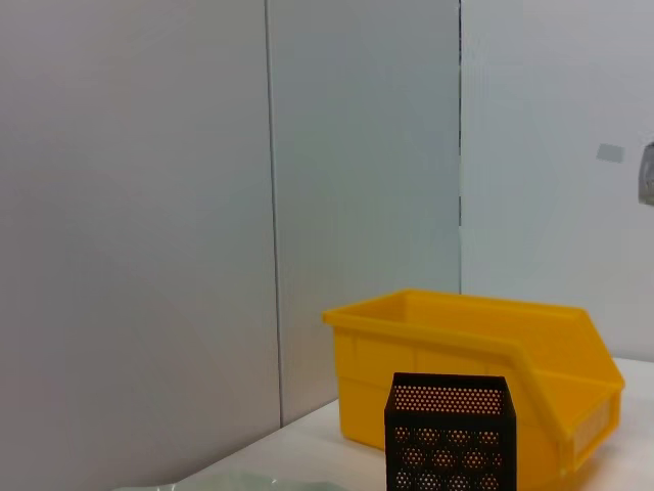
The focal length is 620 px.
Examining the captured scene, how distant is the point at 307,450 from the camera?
558mm

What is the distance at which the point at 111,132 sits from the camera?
0.45 metres

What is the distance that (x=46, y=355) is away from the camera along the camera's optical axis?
424 millimetres

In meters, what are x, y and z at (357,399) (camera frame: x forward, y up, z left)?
(0.554, -0.134, -0.033)

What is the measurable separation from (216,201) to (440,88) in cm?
44.1

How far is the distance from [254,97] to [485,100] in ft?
1.42

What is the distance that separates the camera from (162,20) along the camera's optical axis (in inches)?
18.98

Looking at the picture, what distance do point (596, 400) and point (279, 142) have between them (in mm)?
350

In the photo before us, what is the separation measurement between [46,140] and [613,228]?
2.230ft

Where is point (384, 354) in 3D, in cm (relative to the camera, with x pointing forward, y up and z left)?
(52.3, -8.9, -5.4)

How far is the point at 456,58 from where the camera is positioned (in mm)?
875

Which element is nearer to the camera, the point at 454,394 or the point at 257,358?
the point at 454,394

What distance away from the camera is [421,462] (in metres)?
0.35

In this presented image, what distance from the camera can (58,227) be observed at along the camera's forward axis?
426mm

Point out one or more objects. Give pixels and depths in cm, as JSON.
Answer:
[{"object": "bin", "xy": [480, 358], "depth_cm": 46.6}, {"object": "holder", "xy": [451, 434], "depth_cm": 34.6}]

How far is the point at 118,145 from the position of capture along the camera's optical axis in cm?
45.6

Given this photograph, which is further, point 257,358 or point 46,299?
point 257,358

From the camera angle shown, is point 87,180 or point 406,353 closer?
point 87,180
